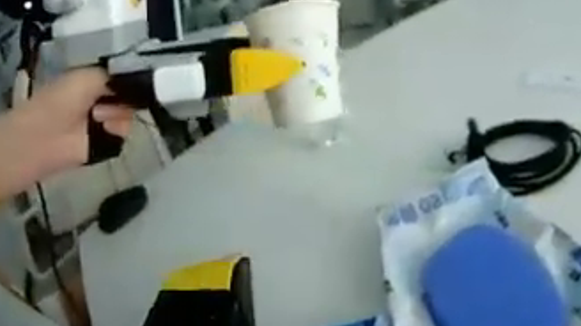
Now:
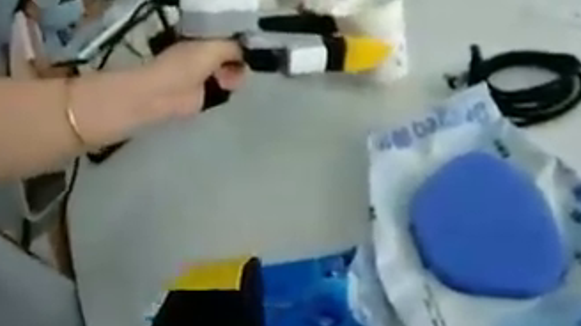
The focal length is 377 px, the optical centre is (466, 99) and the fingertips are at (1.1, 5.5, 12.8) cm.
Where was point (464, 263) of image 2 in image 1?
[475, 324]
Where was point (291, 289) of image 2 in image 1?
out of view
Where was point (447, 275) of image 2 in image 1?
out of view
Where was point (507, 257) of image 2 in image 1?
[513, 318]
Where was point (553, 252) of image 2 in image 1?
[555, 309]
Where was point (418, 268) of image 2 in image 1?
out of view
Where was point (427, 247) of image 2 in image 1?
[440, 312]
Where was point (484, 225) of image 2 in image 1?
[490, 291]
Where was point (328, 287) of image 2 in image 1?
out of view
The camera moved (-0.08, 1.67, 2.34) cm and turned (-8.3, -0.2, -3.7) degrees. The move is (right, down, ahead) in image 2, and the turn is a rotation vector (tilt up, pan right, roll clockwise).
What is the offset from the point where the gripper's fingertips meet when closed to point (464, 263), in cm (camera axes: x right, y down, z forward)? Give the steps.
Same point in image 1: (475, 324)
Lens distortion: too large to triangulate
Depth ≈ 18.0 cm
Right of the camera ≈ -0.1 cm
Down from the camera ≈ 8.4 cm
Offset = (right, down, depth) − fingertips = (-0.1, 8.4, 18.0) − (1.1, 5.5, 12.8) = (-1.2, 2.9, 5.2) cm
Is that point where the fingertips would close? no
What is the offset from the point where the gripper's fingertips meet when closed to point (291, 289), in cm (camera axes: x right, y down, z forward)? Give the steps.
Same point in image 1: out of view, so can't triangulate
Depth ≈ 17.6 cm
Right of the camera ≈ -9.9 cm
Down from the camera ≈ 10.7 cm
Offset = (right, down, depth) − fingertips = (-9.9, 10.7, 17.6) − (1.1, 5.5, 12.8) = (-11.0, 5.2, 4.8) cm
Is that point where the fingertips would close? no
